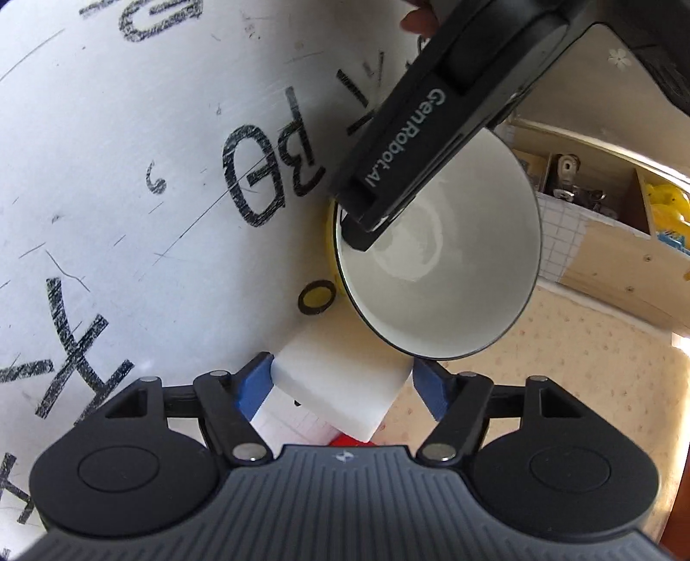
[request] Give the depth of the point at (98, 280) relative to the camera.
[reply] around 78 millimetres
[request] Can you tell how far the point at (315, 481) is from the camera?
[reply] around 47 millimetres
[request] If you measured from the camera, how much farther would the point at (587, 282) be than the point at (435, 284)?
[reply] around 192 millimetres
